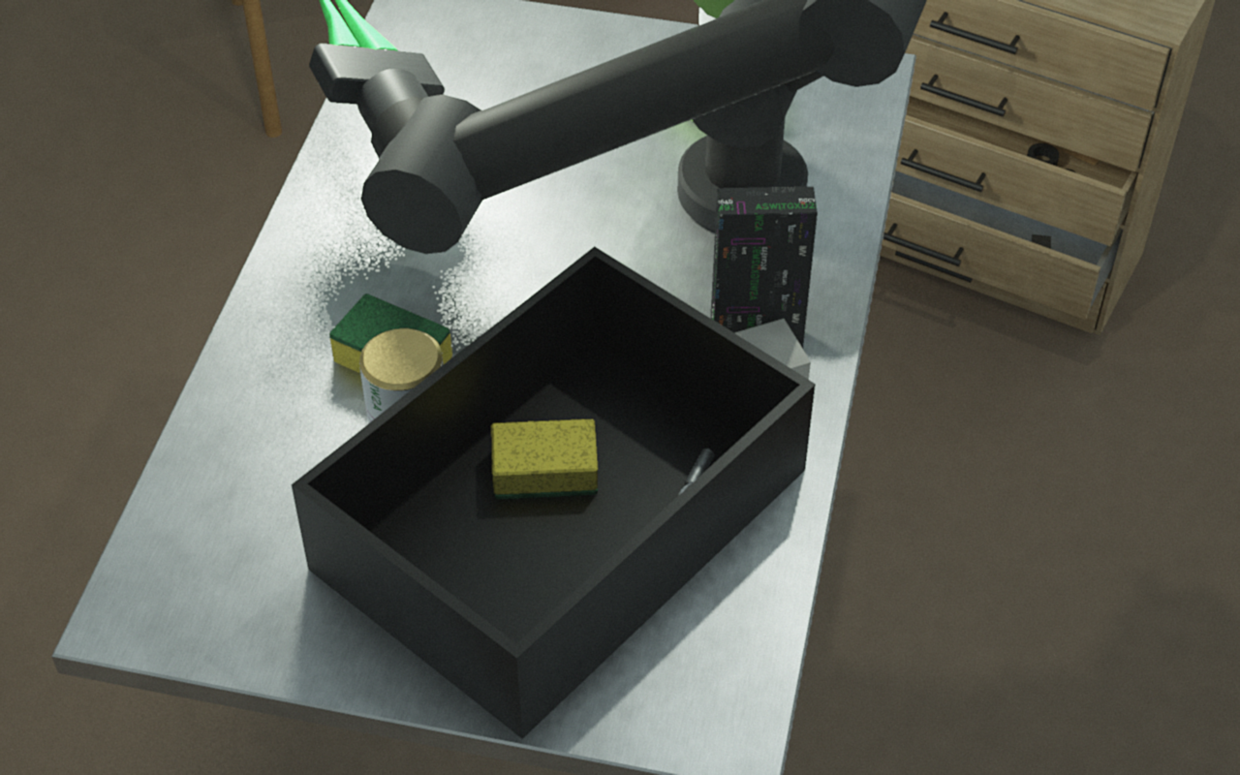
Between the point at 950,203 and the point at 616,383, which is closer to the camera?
the point at 616,383

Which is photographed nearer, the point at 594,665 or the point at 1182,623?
the point at 594,665

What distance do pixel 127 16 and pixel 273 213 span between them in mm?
1696

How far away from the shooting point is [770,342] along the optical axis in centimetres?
180.8

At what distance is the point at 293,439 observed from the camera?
1807 mm

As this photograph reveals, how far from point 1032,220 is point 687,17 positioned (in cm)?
84.9

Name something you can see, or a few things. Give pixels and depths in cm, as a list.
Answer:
- box [763,257]: 177.6 cm

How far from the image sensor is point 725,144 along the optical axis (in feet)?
6.353

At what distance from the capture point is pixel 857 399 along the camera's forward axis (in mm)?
2927

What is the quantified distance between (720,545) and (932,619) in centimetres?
102.2

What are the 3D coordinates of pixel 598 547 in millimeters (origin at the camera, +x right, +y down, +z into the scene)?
(-19, 142, 1721)

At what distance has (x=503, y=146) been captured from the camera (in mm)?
1788

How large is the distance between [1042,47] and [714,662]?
1356 millimetres

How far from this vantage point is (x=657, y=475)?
1776 millimetres

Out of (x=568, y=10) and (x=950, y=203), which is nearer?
(x=568, y=10)

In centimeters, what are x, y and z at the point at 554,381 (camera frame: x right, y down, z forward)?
(-6.3, -0.6, 185.2)

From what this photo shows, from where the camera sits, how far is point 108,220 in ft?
10.443

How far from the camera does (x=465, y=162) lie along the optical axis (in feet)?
5.874
